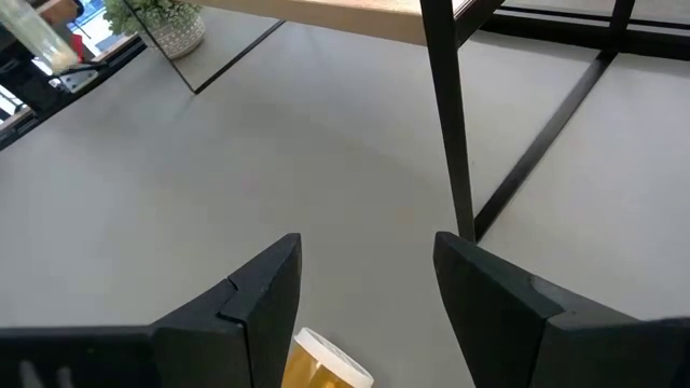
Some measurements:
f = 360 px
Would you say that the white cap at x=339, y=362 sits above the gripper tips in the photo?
no
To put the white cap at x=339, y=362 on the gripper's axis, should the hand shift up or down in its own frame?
down
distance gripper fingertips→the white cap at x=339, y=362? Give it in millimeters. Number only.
90
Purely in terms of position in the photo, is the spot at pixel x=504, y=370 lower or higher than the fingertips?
lower
